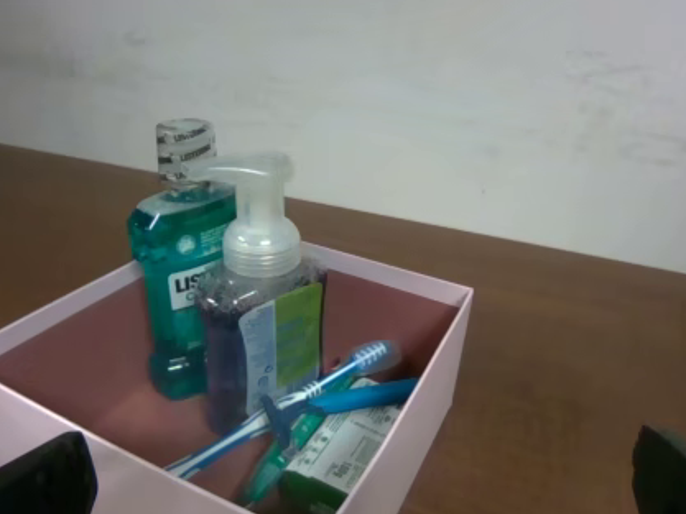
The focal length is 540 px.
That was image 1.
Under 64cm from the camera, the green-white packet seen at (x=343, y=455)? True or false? True.
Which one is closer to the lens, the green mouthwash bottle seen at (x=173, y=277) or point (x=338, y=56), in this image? The green mouthwash bottle seen at (x=173, y=277).
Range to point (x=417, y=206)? 64.3cm.
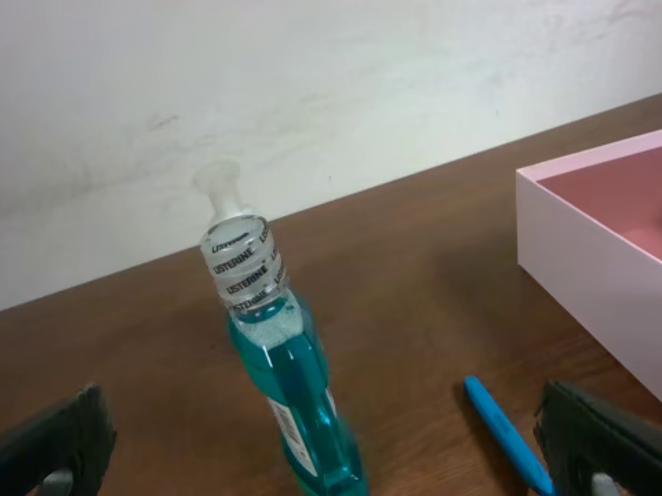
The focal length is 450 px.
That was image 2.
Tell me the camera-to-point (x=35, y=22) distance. 47.2cm.
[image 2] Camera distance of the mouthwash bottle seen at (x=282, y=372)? 19.1cm.
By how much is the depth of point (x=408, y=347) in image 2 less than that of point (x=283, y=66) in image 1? 27.9cm.
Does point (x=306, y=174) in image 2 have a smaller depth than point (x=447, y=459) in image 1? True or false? False.
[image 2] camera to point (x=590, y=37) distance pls 63.0cm.
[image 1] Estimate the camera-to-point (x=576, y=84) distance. 53.4cm.
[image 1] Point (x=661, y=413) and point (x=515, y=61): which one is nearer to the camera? Point (x=661, y=413).
